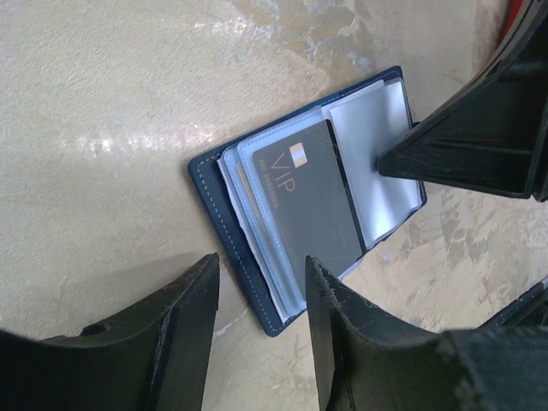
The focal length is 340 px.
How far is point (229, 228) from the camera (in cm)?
16.1
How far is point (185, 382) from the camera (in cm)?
9.0
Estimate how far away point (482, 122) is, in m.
0.172
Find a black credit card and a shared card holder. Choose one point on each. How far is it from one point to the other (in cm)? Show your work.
Black credit card: at (300, 169), depth ≈ 18.1 cm
Shared card holder: at (326, 117), depth ≈ 19.0 cm
Gap across the image ≈ 3.4 cm
Depth gap = 19.0 - 18.1 = 0.9 cm
Distance = √(gap across the image² + depth gap²) = √(3.4² + 0.9²) = 3.5 cm
